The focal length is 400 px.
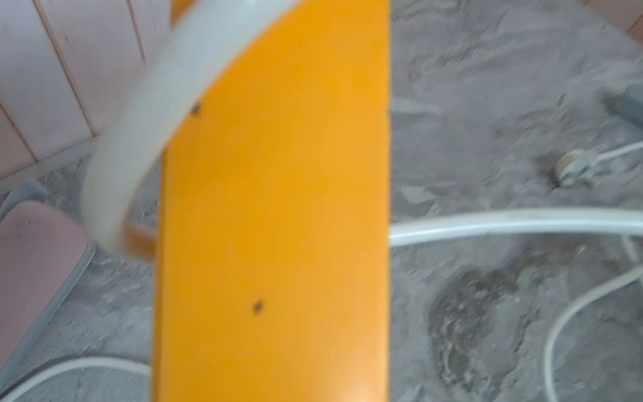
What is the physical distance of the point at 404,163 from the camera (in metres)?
0.442

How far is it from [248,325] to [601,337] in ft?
1.381

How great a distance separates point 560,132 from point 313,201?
52.1 centimetres

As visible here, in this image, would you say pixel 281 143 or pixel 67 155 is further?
pixel 67 155

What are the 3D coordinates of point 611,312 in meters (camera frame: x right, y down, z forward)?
(0.252, 0.094, 0.395)

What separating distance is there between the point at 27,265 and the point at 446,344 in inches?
13.48

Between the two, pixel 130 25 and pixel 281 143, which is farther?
pixel 130 25

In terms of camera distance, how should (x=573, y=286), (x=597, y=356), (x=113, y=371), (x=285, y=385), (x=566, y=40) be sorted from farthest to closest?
1. (x=566, y=40)
2. (x=573, y=286)
3. (x=597, y=356)
4. (x=113, y=371)
5. (x=285, y=385)

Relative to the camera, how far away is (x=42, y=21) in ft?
0.968

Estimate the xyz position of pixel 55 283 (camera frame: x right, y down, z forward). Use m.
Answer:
(-0.206, 0.060, 0.281)

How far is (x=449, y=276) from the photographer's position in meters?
0.384

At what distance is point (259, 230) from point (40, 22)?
0.350 metres

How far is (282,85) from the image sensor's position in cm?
5.7

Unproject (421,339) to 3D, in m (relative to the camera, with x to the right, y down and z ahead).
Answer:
(0.081, 0.110, 0.350)

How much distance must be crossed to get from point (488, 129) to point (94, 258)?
0.431m

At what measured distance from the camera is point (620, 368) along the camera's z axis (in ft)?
1.212

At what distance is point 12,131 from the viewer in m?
0.328

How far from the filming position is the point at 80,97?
1.169 feet

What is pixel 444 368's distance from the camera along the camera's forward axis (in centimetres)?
34.1

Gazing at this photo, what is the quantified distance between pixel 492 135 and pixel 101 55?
16.31 inches

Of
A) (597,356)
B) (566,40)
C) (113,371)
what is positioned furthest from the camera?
(566,40)

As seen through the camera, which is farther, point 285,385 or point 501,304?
point 501,304

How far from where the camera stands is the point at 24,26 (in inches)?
11.30
